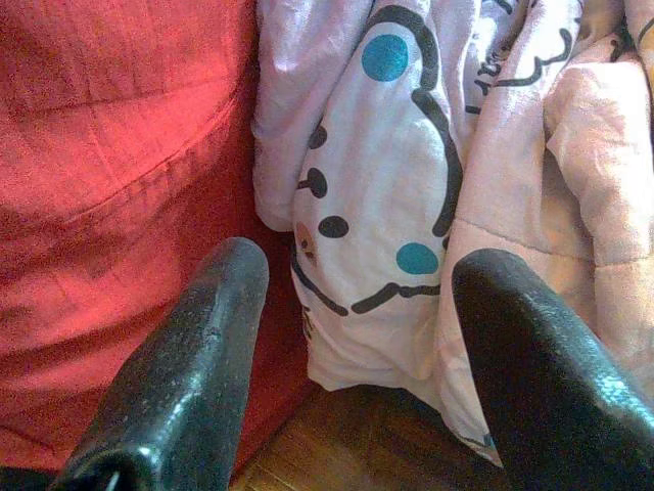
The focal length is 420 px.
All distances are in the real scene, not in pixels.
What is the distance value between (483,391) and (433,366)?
20.4cm

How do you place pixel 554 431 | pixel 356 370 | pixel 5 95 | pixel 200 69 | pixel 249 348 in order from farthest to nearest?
pixel 356 370, pixel 200 69, pixel 5 95, pixel 249 348, pixel 554 431

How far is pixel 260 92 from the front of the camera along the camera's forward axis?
252mm

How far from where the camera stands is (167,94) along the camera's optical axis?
0.594 feet

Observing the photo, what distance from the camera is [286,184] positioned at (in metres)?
0.282

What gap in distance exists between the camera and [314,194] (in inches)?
10.56

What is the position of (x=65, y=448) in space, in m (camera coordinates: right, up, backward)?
(-0.167, -0.129, -0.257)

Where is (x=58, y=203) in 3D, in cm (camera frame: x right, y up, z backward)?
(-10.3, 1.6, -15.4)

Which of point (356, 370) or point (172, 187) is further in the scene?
point (356, 370)

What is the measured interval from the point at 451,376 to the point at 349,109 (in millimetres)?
177

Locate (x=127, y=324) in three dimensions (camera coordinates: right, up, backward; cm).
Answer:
(-11.8, -4.6, -23.7)

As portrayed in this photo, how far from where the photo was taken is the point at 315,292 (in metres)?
0.304

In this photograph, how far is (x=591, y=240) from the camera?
19.8 centimetres

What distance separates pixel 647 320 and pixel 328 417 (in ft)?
1.458

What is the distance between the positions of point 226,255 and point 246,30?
182 millimetres

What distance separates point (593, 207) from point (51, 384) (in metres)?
0.286

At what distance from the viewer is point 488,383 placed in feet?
0.275

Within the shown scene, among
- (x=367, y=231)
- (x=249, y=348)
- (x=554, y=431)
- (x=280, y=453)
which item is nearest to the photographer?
(x=554, y=431)

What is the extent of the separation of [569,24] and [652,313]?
0.518ft

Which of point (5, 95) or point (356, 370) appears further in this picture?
point (356, 370)

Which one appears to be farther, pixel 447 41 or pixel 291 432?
pixel 291 432

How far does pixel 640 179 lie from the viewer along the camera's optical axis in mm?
180

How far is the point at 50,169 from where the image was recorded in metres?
0.144
